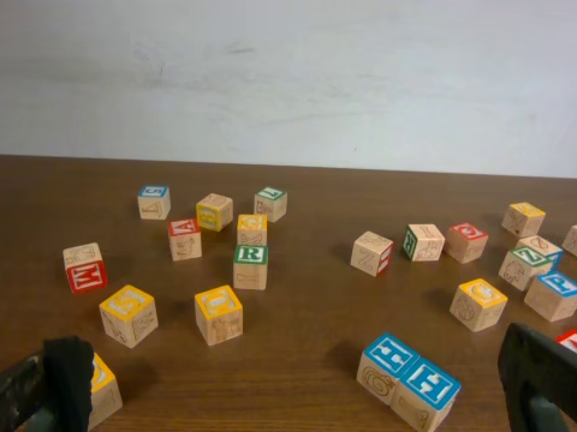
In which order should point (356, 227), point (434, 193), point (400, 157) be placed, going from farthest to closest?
1. point (400, 157)
2. point (434, 193)
3. point (356, 227)

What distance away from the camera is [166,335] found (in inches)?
12.44

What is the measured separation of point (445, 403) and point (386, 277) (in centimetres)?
16.4

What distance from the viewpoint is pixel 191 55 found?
21.49 inches

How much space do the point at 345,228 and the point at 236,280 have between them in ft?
0.549

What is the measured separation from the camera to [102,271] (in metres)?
0.354

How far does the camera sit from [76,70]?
54.9 cm

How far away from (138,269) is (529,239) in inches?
16.27

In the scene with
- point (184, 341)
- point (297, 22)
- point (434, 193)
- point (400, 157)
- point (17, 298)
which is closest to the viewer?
point (184, 341)

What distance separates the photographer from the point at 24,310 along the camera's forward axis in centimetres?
33.0

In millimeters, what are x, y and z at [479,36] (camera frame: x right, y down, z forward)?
(268, -253, 548)

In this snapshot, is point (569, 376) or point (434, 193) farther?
point (434, 193)

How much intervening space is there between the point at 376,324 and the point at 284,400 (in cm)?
11.1

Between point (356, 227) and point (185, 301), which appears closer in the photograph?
point (185, 301)

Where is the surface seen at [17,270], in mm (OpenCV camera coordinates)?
(-265, 53, 374)

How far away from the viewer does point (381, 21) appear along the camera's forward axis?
1.749 ft

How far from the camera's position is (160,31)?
528mm

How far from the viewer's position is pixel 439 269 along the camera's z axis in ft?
1.371

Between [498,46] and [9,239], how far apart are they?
67.5 centimetres

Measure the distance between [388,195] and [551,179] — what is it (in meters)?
0.311

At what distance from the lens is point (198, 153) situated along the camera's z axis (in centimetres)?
61.9

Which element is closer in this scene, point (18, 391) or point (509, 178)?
point (18, 391)

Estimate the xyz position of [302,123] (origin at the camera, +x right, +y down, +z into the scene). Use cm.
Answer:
(2.1, -14.3, 60.2)
